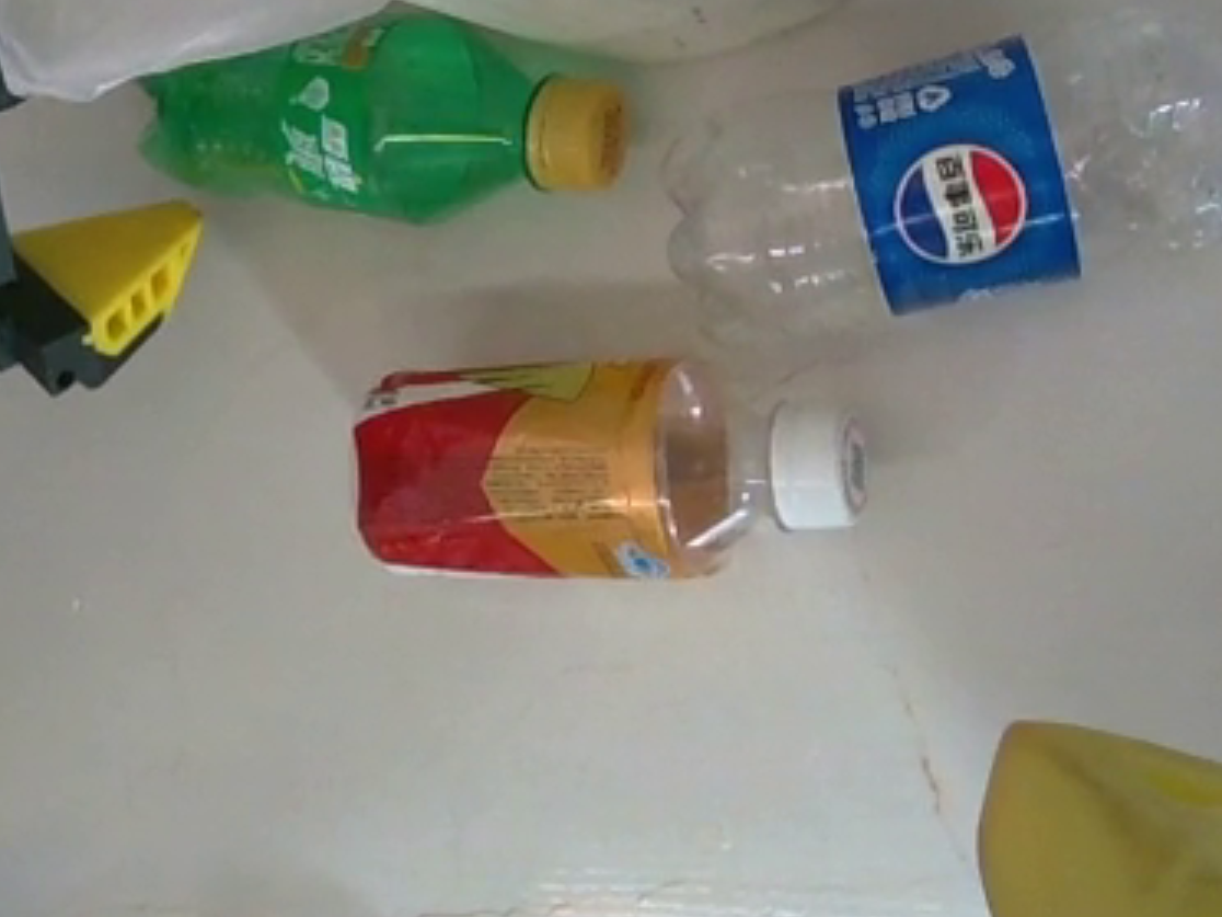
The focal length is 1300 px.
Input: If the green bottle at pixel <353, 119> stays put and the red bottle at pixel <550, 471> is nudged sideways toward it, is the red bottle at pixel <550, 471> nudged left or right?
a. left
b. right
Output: a.
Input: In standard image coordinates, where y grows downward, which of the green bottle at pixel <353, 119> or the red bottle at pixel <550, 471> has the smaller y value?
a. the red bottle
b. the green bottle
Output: b.
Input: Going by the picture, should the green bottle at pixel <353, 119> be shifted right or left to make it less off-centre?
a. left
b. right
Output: b.
